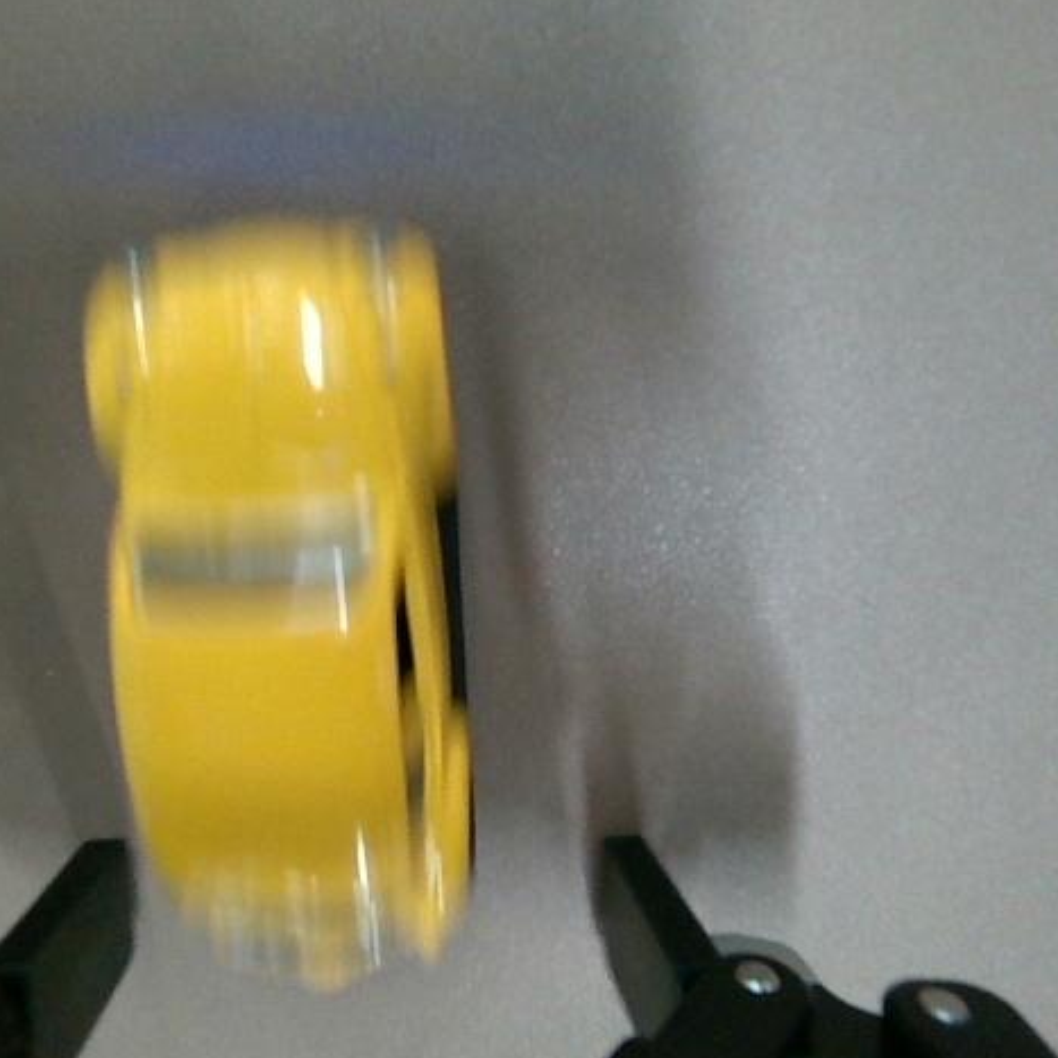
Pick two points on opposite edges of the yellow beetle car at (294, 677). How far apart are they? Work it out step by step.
Actual size ≈ 12.7 cm
Opposite edges: (252, 221), (323, 988)
Apparent size = √((323 - 252)² + (988 - 221)²) = 770 px
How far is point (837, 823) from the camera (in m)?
0.138
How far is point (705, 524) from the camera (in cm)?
12.9
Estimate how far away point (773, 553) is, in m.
0.129
